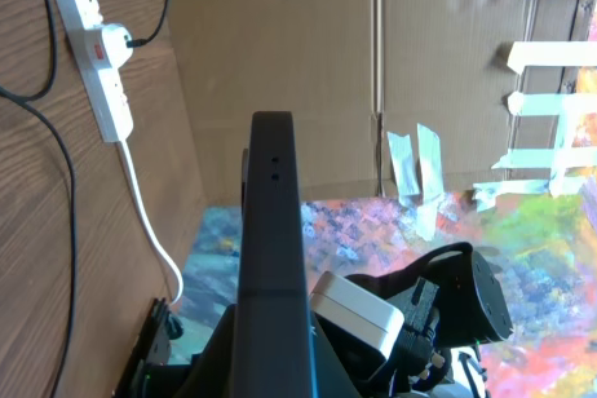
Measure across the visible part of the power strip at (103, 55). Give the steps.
Real size ≈ 6.5 cm
Endpoints: (78, 64), (128, 48)
Apparent size = √((128 − 78)² + (64 − 48)²) = 52 px
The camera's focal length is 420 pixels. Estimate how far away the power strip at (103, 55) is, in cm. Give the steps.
Depth = focal length × real size ÷ apparent size = 420 × 6.5 ÷ 52 = 52.5 cm
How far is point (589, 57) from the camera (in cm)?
85.4
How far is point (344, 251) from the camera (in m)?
1.113
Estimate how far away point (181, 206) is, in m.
0.863
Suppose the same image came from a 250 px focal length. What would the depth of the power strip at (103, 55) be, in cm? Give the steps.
Depth = focal length × real size ÷ apparent size = 250 × 6.5 ÷ 52 = 31.2 cm
